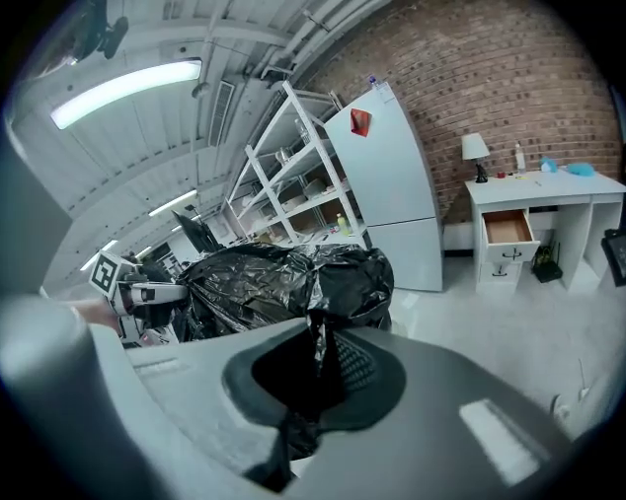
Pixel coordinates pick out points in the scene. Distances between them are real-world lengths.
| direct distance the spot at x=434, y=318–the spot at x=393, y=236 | 0.69 m |
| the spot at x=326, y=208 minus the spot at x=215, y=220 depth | -3.63 m |
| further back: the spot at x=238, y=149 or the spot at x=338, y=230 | the spot at x=238, y=149 |
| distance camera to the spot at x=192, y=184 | 3.24 m |
